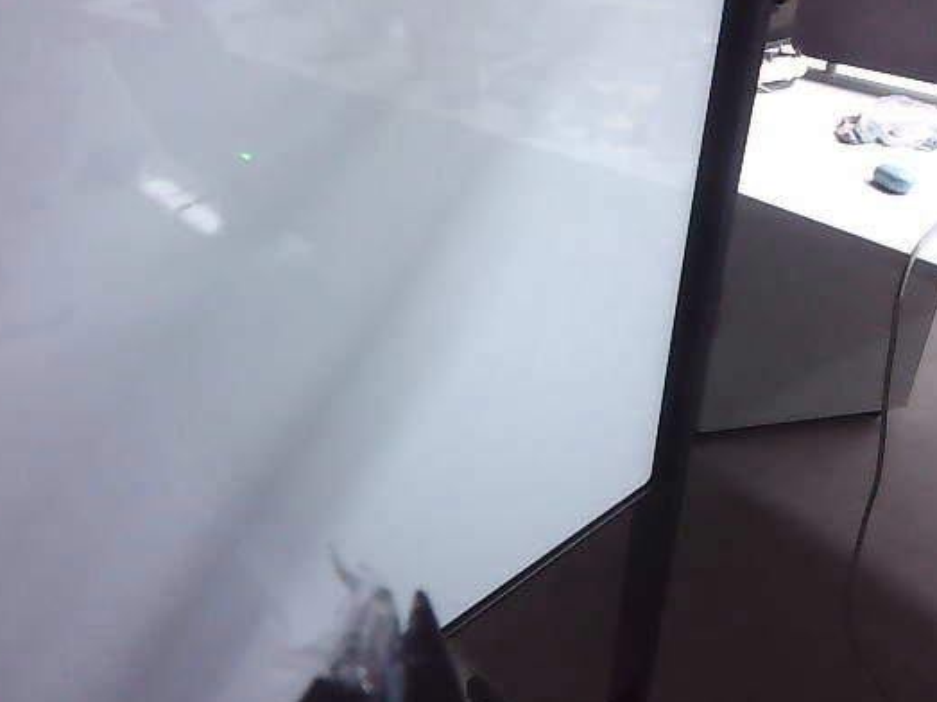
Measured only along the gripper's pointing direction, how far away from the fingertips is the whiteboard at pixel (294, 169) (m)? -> 0.284
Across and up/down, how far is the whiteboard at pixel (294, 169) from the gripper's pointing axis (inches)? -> left: 3.0 and down: 1.9
